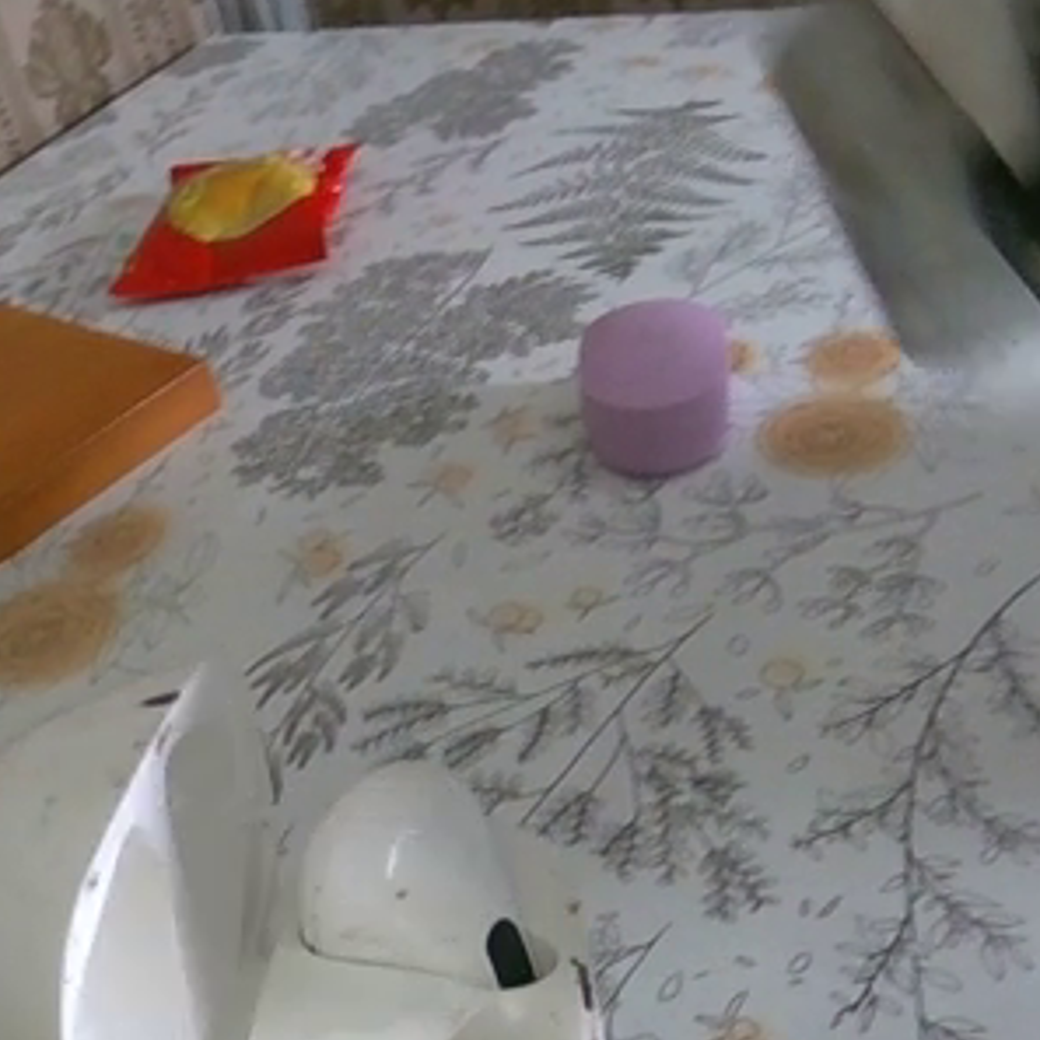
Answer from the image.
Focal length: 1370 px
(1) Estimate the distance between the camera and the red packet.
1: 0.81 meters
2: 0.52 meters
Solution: 2: 0.52 meters
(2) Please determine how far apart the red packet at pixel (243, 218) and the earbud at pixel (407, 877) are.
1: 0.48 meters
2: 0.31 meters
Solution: 1: 0.48 meters
